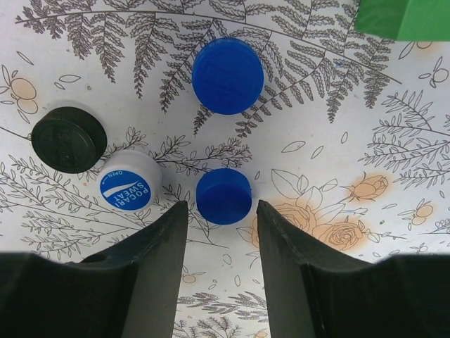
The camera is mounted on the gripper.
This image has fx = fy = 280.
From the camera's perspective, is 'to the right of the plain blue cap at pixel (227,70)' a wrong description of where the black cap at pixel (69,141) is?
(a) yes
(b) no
(a) yes
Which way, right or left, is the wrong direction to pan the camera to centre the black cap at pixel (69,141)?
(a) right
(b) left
(a) right
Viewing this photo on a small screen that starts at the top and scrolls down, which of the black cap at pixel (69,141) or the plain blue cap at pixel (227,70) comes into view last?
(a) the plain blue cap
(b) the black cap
(b) the black cap
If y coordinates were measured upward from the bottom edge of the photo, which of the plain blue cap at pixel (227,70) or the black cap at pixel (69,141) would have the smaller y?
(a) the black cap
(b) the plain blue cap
(a) the black cap
